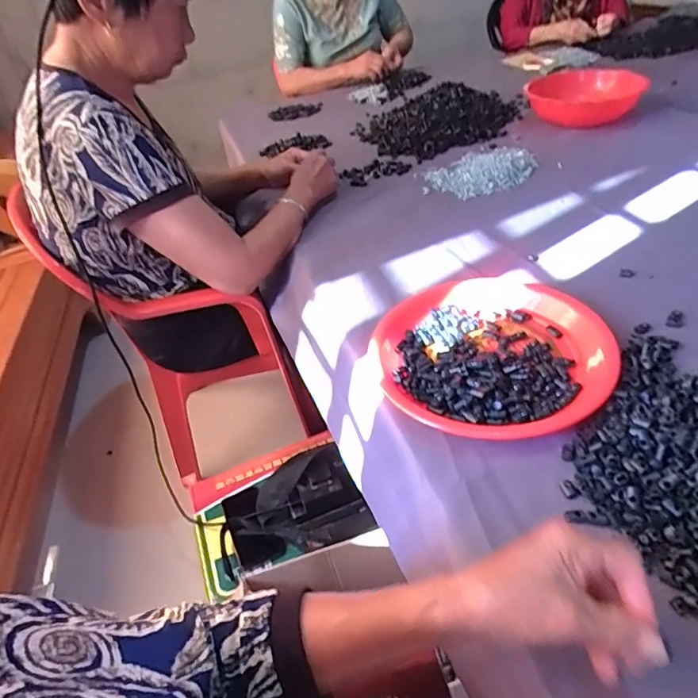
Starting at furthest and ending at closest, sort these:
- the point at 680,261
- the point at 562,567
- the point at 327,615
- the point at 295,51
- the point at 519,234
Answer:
the point at 295,51 > the point at 519,234 > the point at 680,261 > the point at 327,615 > the point at 562,567

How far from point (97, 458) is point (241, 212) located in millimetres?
768

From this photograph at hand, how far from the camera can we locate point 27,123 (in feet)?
2.320

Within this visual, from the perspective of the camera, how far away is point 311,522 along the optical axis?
3.163 ft

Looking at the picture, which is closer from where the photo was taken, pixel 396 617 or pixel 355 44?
pixel 396 617

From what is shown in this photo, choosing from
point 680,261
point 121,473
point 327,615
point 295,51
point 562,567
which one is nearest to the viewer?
point 562,567

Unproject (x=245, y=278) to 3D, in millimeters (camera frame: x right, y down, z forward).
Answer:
(-168, -114, 830)

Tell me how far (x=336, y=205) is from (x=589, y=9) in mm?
1648

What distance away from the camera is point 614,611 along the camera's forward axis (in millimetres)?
291

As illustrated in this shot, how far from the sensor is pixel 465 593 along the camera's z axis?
300 millimetres

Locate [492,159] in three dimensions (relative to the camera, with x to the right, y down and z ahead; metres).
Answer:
(0.284, -0.374, 1.005)

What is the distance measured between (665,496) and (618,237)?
0.479 metres

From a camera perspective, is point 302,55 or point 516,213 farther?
point 302,55

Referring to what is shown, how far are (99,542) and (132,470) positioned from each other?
228 mm

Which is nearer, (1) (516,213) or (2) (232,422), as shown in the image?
(1) (516,213)

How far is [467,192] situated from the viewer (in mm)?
938

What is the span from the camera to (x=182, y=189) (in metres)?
0.751

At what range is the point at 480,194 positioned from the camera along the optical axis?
36.97 inches

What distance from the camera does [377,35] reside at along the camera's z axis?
5.915ft

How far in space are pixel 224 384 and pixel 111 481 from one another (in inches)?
15.22

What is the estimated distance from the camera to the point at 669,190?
0.846 metres

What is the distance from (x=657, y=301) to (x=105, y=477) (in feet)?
4.343

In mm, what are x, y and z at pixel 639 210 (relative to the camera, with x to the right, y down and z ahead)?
(462, -220, 811)
